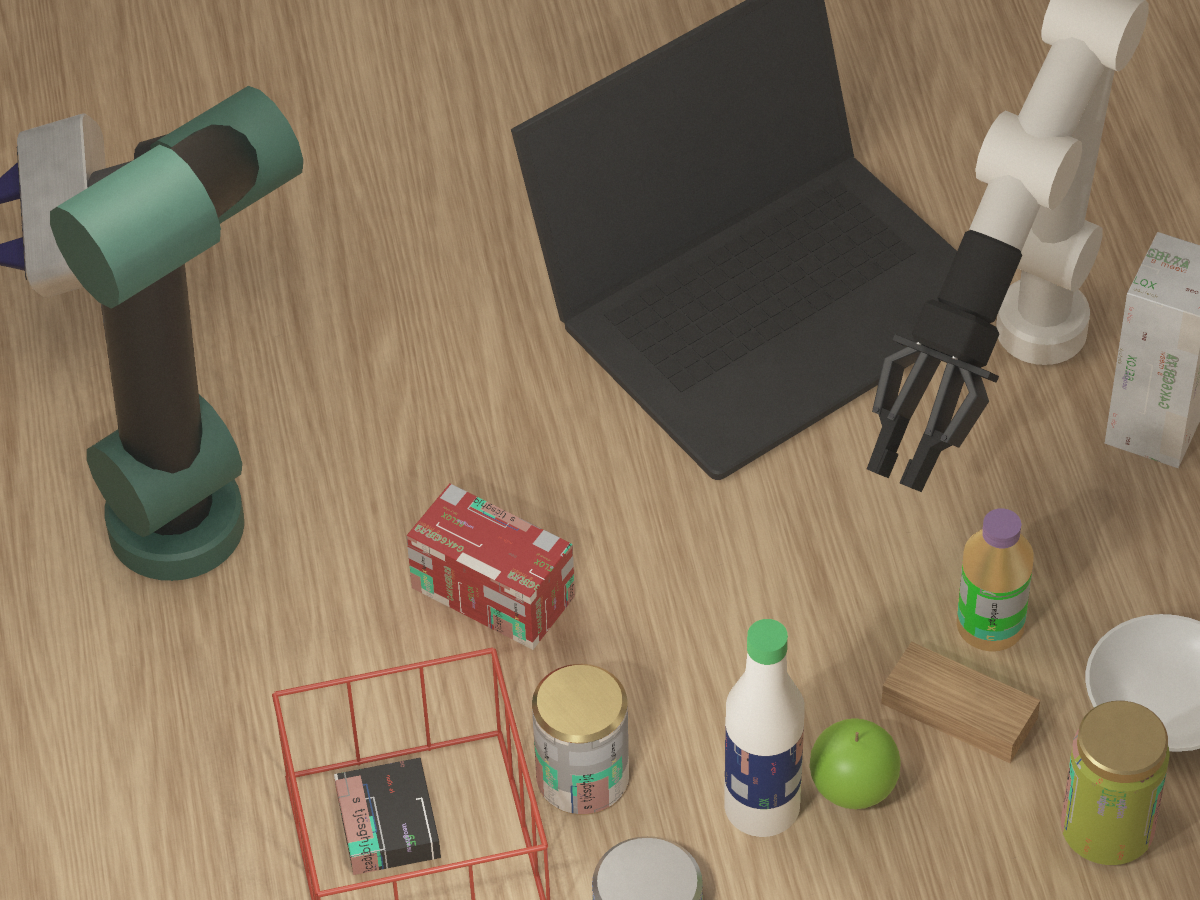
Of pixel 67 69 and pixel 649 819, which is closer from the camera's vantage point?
pixel 649 819

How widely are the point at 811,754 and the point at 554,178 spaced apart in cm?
57.1

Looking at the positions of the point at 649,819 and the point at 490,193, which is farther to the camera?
the point at 490,193

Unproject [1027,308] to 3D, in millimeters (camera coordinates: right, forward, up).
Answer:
(369, 3031, 122)

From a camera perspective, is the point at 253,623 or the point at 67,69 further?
the point at 67,69

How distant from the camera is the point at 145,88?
129.43 inches

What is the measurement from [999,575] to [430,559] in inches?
18.20

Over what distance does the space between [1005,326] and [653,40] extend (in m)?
0.491

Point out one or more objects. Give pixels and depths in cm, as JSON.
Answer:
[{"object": "block", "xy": [960, 702], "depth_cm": 280.7}, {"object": "bottle", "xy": [764, 737], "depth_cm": 265.5}]

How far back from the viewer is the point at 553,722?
2702mm

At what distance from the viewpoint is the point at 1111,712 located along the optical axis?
8.768 feet

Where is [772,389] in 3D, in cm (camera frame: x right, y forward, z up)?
(14.9, 303.1, 5.2)

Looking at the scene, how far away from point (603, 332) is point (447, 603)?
0.314 meters

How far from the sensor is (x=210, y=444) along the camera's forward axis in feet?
9.402

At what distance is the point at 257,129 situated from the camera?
2.911 m

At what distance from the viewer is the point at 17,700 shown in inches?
112.52

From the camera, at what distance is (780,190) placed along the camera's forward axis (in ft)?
10.388

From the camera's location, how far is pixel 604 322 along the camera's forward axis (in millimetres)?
3082
